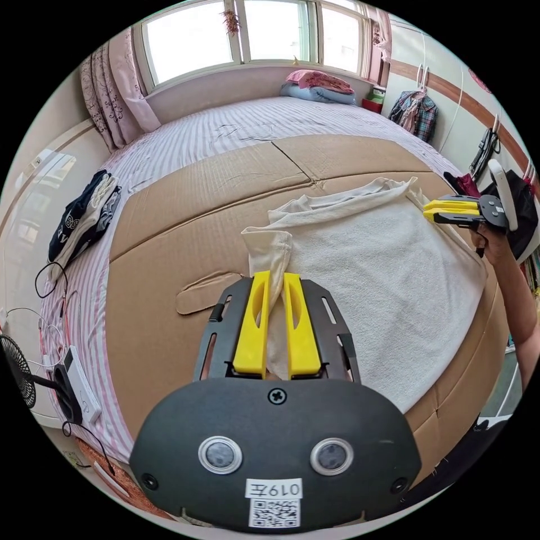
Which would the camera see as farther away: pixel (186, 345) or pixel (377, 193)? pixel (377, 193)
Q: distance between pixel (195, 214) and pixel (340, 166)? about 0.538 m
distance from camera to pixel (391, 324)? about 0.258 m
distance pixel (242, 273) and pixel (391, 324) about 0.331 m
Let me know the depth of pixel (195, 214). about 0.414 m
